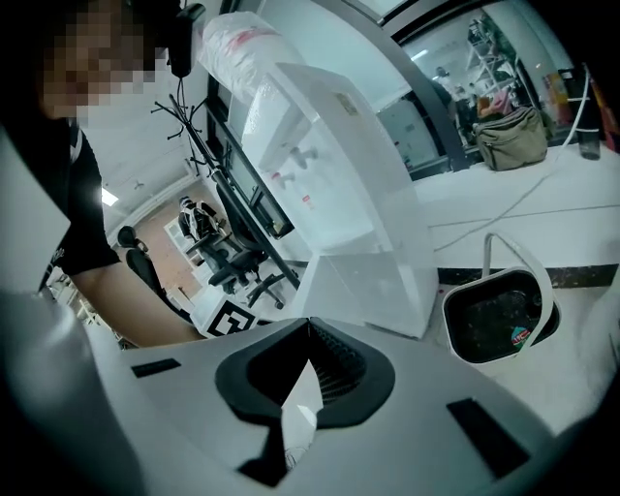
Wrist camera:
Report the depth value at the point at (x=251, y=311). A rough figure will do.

20cm from the camera.

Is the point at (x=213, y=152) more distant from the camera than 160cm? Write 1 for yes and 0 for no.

1

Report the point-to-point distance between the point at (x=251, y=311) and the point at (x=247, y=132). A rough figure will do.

44cm or so.

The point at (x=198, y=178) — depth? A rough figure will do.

Maybe 283cm.

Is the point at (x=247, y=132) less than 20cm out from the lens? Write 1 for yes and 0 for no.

0

